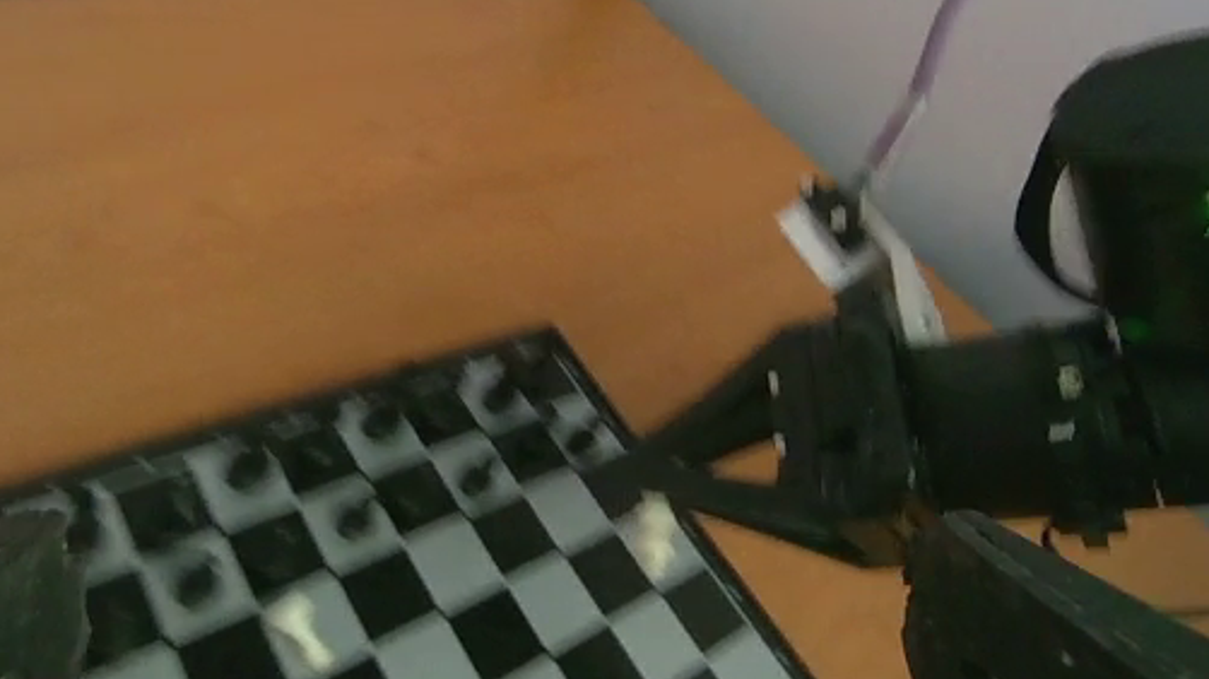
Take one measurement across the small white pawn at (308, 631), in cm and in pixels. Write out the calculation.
Real size ≈ 2.7 cm
Opposite edges: (280, 602), (333, 658)
Size in the image = √((333 - 280)² + (658 - 602)²) = 77 px
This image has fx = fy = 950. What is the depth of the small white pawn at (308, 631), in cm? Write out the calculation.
Distance from the camera = focal length × real size / size in the image = 950 × 2.7 / 77 = 33.3 cm
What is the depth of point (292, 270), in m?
0.476
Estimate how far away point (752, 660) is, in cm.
39.3
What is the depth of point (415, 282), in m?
0.502
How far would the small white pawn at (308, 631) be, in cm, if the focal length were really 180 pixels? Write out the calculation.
Distance from the camera = focal length × real size / size in the image = 180 × 2.7 / 77 = 6.3 cm
